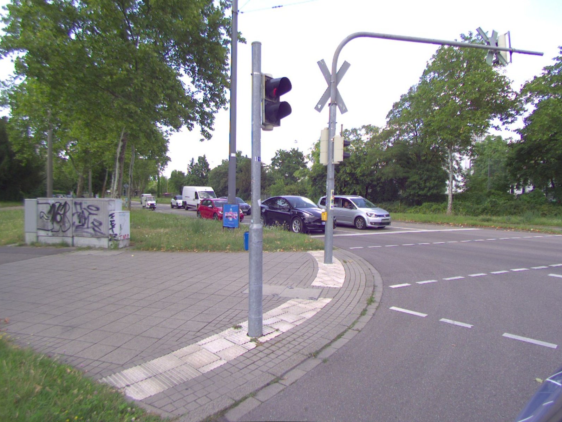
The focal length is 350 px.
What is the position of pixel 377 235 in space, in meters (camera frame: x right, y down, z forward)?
(3.90, 0.95, 14.17)

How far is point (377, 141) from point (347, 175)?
5.24 meters

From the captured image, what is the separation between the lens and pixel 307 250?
10.2 m

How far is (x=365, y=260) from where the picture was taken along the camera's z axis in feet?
29.0

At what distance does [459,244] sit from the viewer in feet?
38.0

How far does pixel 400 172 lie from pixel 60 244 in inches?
1197

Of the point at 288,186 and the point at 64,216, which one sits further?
the point at 288,186

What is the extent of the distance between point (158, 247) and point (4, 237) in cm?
555

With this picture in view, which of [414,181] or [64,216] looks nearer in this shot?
[64,216]

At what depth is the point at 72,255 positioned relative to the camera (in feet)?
29.6

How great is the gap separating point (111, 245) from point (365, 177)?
32215 mm

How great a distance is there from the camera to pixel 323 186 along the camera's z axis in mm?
41700

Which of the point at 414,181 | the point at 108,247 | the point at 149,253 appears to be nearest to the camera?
the point at 149,253

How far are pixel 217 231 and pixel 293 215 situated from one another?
363 centimetres

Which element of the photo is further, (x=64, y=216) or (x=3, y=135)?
(x=3, y=135)

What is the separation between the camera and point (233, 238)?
11.0 metres

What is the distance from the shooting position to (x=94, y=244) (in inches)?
406

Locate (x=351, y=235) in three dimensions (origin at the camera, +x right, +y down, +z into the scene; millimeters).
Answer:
(2849, 953, 14114)

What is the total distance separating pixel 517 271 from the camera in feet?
24.2

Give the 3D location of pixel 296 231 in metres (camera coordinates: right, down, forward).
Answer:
(0.57, 0.74, 13.02)

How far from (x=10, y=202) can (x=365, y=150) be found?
42.5 metres

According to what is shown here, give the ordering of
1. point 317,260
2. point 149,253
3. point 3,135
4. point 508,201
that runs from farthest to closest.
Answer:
1. point 3,135
2. point 508,201
3. point 149,253
4. point 317,260

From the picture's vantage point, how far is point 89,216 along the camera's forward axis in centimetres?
1030
